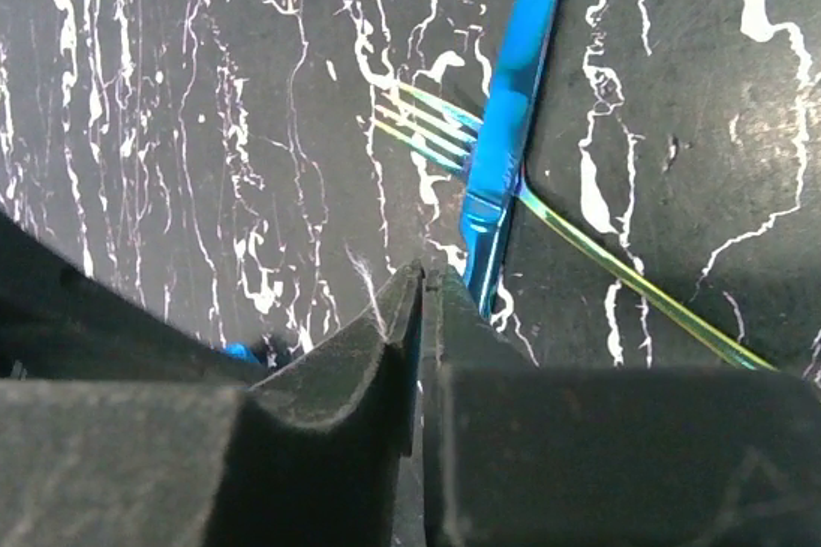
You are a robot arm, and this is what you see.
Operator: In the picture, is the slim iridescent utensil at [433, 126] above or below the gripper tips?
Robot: above
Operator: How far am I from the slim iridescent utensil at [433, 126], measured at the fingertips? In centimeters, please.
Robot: approx 11.1 centimeters
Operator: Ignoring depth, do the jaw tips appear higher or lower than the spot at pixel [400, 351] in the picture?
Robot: higher
